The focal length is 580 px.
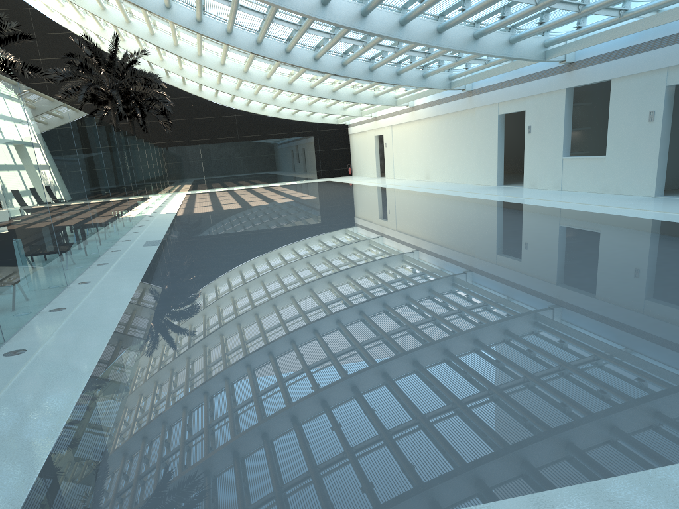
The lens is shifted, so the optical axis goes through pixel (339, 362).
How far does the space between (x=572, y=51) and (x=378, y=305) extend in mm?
11352

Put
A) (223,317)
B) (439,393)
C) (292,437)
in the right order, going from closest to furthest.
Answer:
(292,437) → (439,393) → (223,317)

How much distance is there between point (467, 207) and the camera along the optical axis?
47.2ft

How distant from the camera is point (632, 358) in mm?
4064

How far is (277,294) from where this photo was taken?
271 inches

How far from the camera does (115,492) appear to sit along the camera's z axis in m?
2.92

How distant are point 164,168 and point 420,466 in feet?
114

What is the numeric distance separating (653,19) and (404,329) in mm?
10312

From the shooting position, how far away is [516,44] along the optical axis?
1445cm

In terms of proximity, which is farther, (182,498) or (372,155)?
(372,155)

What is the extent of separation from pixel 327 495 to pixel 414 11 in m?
13.1

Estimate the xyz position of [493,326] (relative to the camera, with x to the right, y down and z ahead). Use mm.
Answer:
(1341, -310, 5030)

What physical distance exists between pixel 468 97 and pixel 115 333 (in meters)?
19.0

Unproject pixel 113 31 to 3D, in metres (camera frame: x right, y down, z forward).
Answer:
(-10.90, -15.93, 27.84)

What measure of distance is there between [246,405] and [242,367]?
0.77 m

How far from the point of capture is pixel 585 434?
3100mm

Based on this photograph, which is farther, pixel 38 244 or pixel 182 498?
pixel 38 244

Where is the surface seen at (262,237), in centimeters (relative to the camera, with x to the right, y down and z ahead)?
(-162, -260, 1209)

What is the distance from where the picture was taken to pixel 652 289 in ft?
18.8

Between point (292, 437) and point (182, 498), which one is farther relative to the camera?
point (292, 437)

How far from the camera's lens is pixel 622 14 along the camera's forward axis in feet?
38.8

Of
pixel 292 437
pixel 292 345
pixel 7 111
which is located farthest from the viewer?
pixel 7 111

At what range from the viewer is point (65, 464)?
3255 mm
